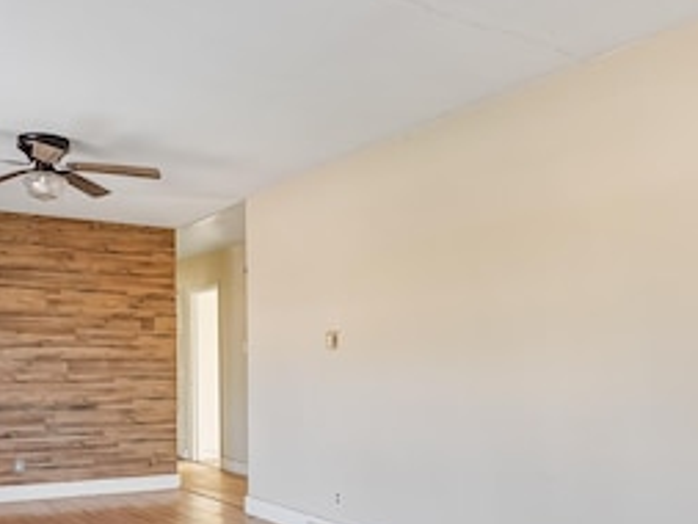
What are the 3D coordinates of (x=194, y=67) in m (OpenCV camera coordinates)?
(-0.74, -0.90, 3.83)

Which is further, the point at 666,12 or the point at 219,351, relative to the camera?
the point at 219,351

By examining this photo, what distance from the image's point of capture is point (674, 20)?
11.1 ft

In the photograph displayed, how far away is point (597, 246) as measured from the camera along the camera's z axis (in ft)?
12.2

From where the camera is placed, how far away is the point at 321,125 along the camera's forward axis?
15.7 feet

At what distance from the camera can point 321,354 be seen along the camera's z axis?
5678 millimetres

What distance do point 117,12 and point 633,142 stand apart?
2.29 metres

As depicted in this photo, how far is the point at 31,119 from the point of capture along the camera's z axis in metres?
4.58

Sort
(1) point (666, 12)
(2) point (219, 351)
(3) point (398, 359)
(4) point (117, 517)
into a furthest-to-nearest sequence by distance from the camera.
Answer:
1. (2) point (219, 351)
2. (4) point (117, 517)
3. (3) point (398, 359)
4. (1) point (666, 12)

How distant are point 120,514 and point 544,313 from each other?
424 centimetres

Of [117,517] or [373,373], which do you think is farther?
[117,517]

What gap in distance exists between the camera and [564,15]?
3.33 meters

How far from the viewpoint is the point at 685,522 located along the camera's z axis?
10.4 feet

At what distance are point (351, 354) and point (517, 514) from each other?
1785 millimetres

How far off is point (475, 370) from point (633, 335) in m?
1.02

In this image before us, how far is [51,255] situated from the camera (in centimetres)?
744

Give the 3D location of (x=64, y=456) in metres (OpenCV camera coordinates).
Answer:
(-2.75, 1.91, 7.30)

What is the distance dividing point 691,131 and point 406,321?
6.77 ft

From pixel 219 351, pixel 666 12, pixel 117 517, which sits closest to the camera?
pixel 666 12

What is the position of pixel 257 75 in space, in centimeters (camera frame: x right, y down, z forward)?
(-45, -89, 396)

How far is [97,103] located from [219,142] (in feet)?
3.09

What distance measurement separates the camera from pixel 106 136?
4.94m

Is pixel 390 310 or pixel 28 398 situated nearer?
pixel 390 310
